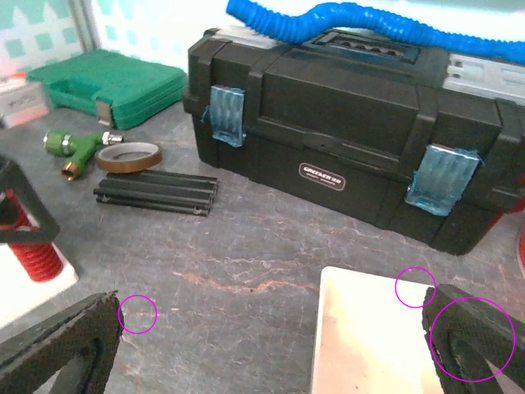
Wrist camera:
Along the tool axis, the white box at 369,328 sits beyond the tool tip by 14.4cm.
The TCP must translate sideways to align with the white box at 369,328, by 10.1cm to the right.
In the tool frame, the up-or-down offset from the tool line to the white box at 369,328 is 17.7cm down.
